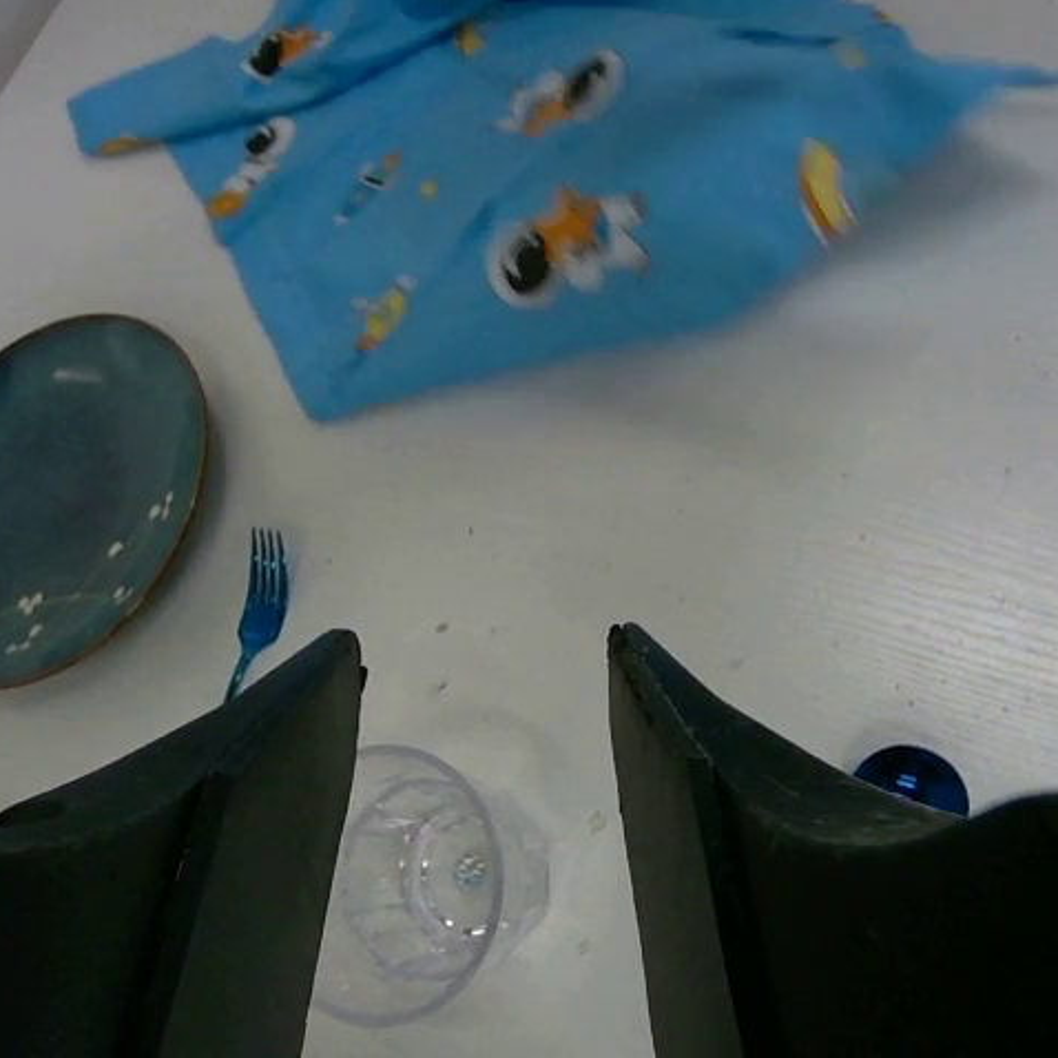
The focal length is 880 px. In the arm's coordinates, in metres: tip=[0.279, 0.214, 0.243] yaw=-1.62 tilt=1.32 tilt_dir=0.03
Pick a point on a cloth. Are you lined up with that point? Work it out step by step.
Cloth: at (457, 189)
Going straight down, the gripper lands at: (681, 804)
Gap right in the picture ≈ -0.089 m
Gap up in the picture ≈ 0.324 m
Picture right, in the arm's axes = (cos(yaw), sin(yaw)) = (cos(-1.62), sin(-1.62)) = (-0.049, -0.999)
Picture up, in the arm's axes = (-sin(yaw), cos(yaw)) = (0.999, -0.049)
Move = gap right × picture right + gap up × picture up = -0.089 × (-0.049, -0.999) + 0.324 × (0.999, -0.049) = (0.328, 0.073) m
Goal = tip + move = (0.279, 0.214) + (0.328, 0.073) = (0.607, 0.287) m
Length of the move = √(0.328² + 0.073²) = 0.336 m
Lined up (within 0.02 m)? 0.336 ≥ 0.02, so no
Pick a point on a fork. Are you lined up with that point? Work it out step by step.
Fork: at (266, 605)
Going straight down, the gripper lands at: (681, 804)
Gap right in the picture ≈ -0.190 m
Gap up in the picture ≈ 0.102 m
Picture right, in the arm's axes = (cos(yaw), sin(yaw)) = (cos(-1.62), sin(-1.62)) = (-0.049, -0.999)
Picture up, in the arm's axes = (-sin(yaw), cos(yaw)) = (0.999, -0.049)
Move = gap right × picture right + gap up × picture up = -0.190 × (-0.049, -0.999) + 0.102 × (0.999, -0.049) = (0.111, 0.185) m
Goal = tip + move = (0.279, 0.214) + (0.111, 0.185) = (0.390, 0.399) m
Length of the move = √(0.111² + 0.185²) = 0.216 m
Lined up (within 0.02 m)? 0.216 ≥ 0.02, so no
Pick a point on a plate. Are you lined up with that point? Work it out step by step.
Plate: at (49, 488)
Going straight down, the gripper lands at: (681, 804)
Gap right in the picture ≈ -0.331 m
Gap up in the picture ≈ 0.184 m
Picture right, in the arm's axes = (cos(yaw), sin(yaw)) = (cos(-1.62), sin(-1.62)) = (-0.049, -0.999)
Picture up, in the arm's axes = (-sin(yaw), cos(yaw)) = (0.999, -0.049)
Move = gap right × picture right + gap up × picture up = -0.331 × (-0.049, -0.999) + 0.184 × (0.999, -0.049) = (0.200, 0.322) m
Goal = tip + move = (0.279, 0.214) + (0.200, 0.322) = (0.479, 0.536) m
Length of the move = √(0.200² + 0.322²) = 0.379 m
Lined up (within 0.02 m)? 0.379 ≥ 0.02, so no
